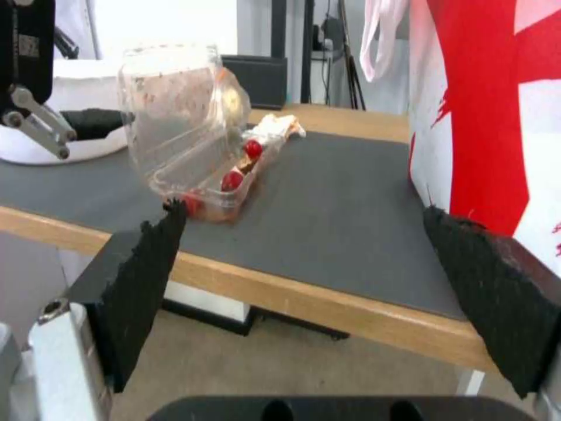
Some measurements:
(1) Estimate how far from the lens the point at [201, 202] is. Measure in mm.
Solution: 299 millimeters
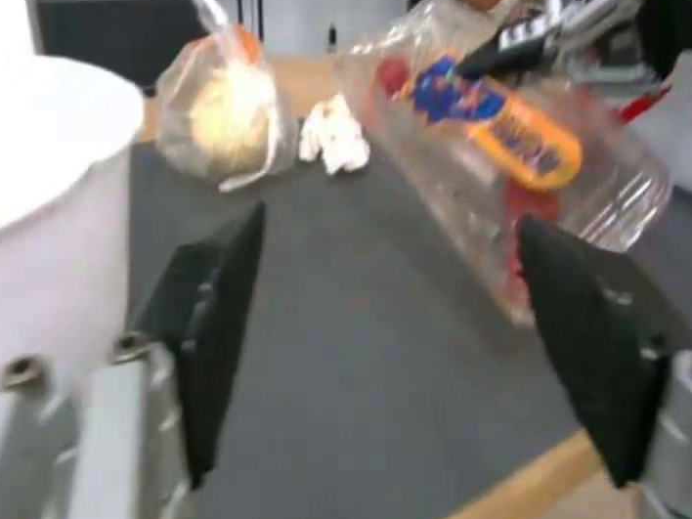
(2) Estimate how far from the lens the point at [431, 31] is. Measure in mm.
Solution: 325 millimeters
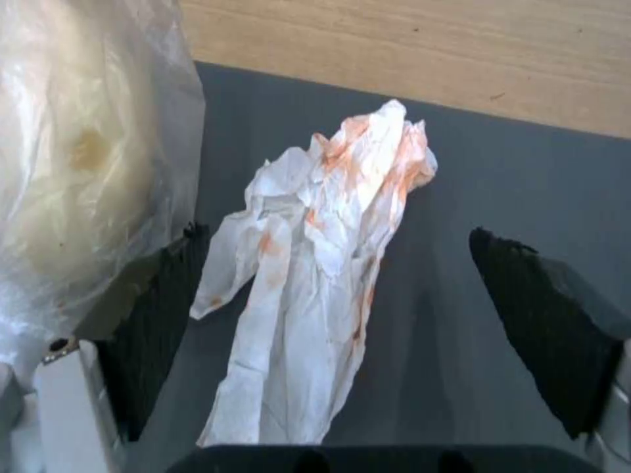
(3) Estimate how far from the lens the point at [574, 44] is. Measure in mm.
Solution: 250 millimeters
